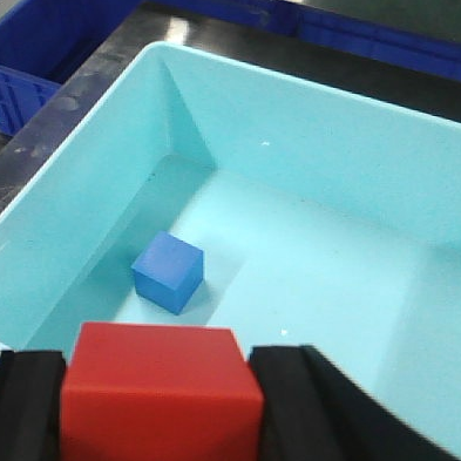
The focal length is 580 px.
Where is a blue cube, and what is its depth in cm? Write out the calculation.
Pixel: (169, 271)
Edge pixels: (151, 301), (185, 241)
Apparent size = sqrt((185 - 151)^2 + (301 - 241)^2) = 69 px
Physical size ≈ 4.6 cm
Depth = focal length * physical size / apparent size = 580 * 4.6 / 69 = 38.7 cm
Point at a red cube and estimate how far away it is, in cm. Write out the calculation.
Pixel: (162, 397)
Edge pixels: (60, 426), (259, 426)
Apparent size = 259 - 60 = 199 px
Physical size ≈ 3.3 cm
Depth = focal length * physical size / apparent size = 580 * 3.3 / 199 = 9.6 cm
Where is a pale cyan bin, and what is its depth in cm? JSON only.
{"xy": [93, 208], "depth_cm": 39.7}
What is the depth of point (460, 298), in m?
0.378
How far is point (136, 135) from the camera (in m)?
0.420
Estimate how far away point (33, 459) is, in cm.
8.1
